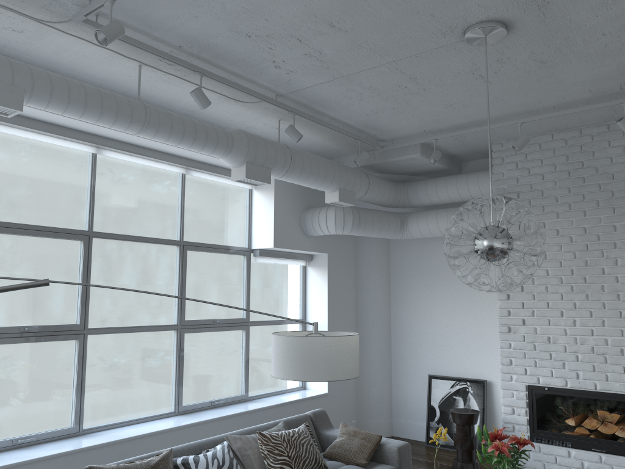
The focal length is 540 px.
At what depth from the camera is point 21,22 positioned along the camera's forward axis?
314 cm

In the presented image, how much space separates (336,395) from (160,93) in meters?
3.86

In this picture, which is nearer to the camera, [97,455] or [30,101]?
[30,101]

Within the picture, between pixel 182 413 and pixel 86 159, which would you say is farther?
pixel 86 159

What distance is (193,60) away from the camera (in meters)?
3.63

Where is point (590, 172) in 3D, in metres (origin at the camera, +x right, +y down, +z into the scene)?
(2.52, -0.56, 4.91)

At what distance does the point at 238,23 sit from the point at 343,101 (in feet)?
4.63

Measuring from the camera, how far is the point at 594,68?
3.74m

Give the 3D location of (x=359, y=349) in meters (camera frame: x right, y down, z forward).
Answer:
(0.58, 1.40, 6.59)

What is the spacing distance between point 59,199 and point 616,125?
19.8 meters

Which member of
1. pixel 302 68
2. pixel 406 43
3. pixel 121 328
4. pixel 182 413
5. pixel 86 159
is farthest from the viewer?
pixel 86 159

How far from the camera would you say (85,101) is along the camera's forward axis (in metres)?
3.26

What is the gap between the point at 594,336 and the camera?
478 cm

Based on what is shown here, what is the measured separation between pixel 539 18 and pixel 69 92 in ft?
9.03

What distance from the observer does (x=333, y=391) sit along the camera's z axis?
6187 millimetres

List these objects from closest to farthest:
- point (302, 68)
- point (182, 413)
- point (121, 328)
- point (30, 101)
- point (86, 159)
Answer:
point (30, 101), point (302, 68), point (121, 328), point (182, 413), point (86, 159)

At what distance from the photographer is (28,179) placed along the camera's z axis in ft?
63.7

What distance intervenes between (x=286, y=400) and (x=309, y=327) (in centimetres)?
102

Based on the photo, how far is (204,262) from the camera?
25.6 metres

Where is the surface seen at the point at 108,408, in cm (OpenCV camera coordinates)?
(-761, 652, 2025)

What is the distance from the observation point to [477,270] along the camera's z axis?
10.7 ft

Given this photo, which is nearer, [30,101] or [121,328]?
[30,101]

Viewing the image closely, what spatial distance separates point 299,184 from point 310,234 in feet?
3.45
